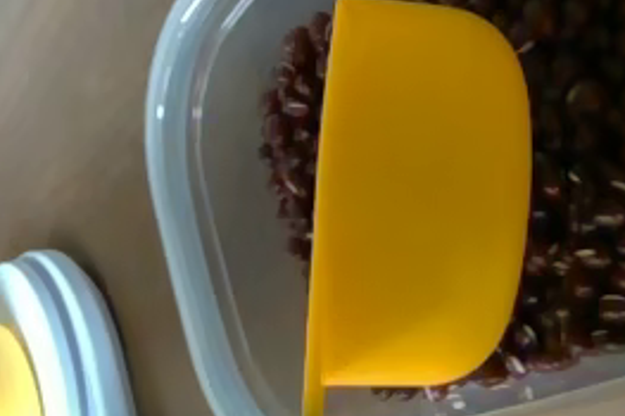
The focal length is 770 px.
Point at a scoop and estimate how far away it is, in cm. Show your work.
Position in the image: (419, 217)
Edge pixels: (410, 385), (434, 5)
Size in the image = √((434 - 410)² + (385 - 5)²) = 381 px
Actual size ≈ 5.4 cm
Depth = focal length · actual size / size in the image = 770 · 5.4 / 381 = 10.9 cm
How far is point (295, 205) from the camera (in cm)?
18.9
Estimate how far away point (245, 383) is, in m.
0.179
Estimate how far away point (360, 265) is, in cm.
9.9
